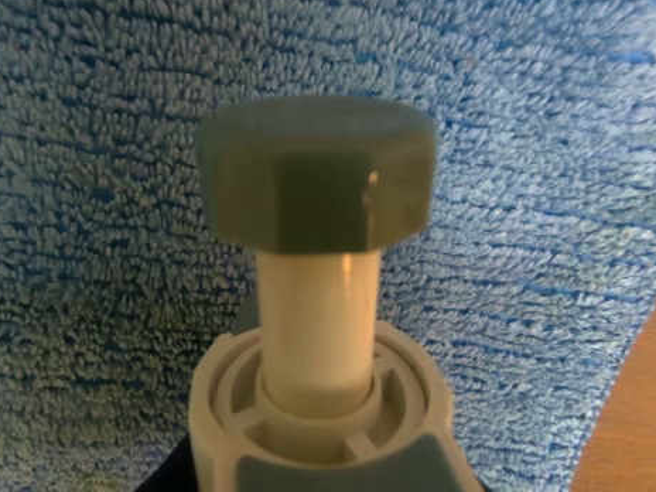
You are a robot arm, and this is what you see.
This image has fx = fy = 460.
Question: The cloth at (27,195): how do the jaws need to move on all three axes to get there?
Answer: 0.043 metres to the left, 0.049 metres up, 0.005 metres back

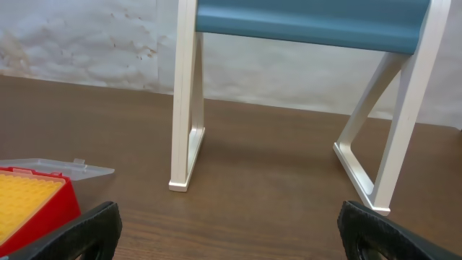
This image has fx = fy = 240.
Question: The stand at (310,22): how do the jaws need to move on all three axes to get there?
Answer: 0.090 metres to the right, 0.056 metres up, 0.232 metres forward

